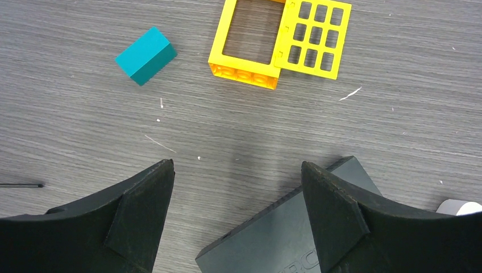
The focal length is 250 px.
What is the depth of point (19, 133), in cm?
24.6
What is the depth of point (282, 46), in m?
0.212
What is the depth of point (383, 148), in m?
0.228
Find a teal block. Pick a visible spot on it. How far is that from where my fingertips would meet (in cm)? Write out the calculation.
Where the fingertips would meet: pixel (236, 167), depth ≈ 14.9 cm
Teal block: pixel (151, 52), depth ≈ 22.6 cm
Ahead = object depth − fingertip depth = 22.6 − 14.9 = 7.7 cm
Right of the fingertips ≈ -8.0 cm
Down from the fingertips ≈ -9.7 cm
Straight-line distance = √(ahead² + right² + down²) = √(7.7² + (-8.0)² + (-9.7)²) = 14.7 cm
